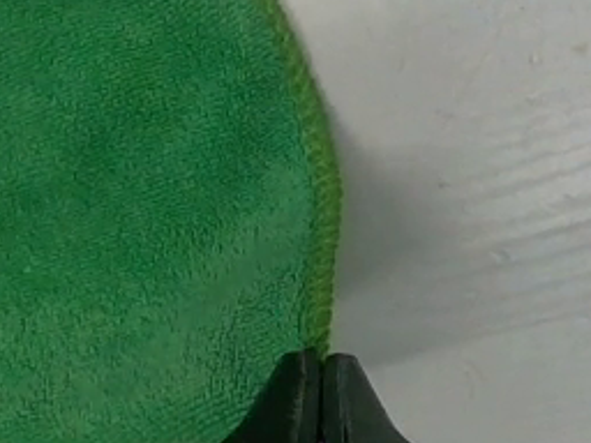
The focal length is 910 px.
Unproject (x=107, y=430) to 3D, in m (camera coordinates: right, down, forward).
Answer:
(-0.042, 0.046, 0.201)

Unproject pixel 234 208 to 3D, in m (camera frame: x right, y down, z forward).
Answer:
(-0.012, -0.002, 0.187)

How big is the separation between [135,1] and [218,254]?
0.174 feet

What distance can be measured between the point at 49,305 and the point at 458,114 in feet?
0.314

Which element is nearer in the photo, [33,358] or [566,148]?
[566,148]

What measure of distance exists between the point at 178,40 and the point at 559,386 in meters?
0.108

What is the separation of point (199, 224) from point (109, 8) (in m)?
0.046

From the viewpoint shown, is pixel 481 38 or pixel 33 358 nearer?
pixel 481 38

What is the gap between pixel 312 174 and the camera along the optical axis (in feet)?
0.603

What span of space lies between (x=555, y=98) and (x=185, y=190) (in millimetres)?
76

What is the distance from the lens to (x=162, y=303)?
0.634ft

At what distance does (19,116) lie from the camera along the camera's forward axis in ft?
0.616

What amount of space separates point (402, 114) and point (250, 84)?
31 millimetres

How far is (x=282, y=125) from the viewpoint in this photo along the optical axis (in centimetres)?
18.3

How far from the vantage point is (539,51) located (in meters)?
0.176

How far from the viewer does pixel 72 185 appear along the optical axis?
19.1cm

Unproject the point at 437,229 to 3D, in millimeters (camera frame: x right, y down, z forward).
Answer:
(29, 2, 187)

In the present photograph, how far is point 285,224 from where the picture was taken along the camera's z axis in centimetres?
18.6

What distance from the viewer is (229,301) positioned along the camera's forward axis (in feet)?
0.624

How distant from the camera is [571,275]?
187 mm
